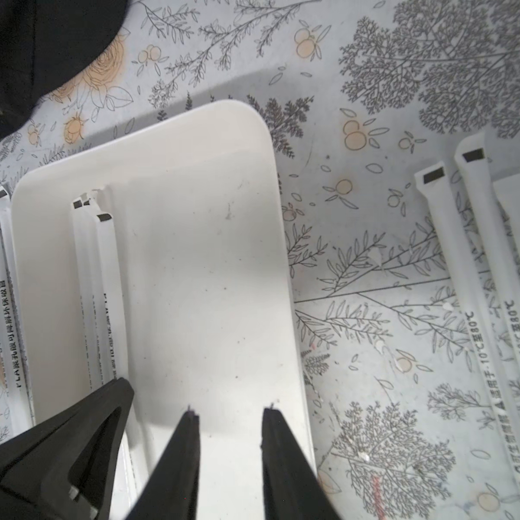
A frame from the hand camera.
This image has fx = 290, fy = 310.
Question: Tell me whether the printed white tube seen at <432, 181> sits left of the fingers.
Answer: No.

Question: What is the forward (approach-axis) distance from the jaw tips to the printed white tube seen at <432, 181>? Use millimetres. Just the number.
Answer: 91

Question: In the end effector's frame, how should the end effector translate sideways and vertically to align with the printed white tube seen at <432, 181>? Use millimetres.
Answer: right 104, up 54

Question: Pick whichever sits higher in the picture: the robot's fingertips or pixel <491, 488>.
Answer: The robot's fingertips.

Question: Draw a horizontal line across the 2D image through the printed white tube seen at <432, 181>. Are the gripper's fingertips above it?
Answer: No.

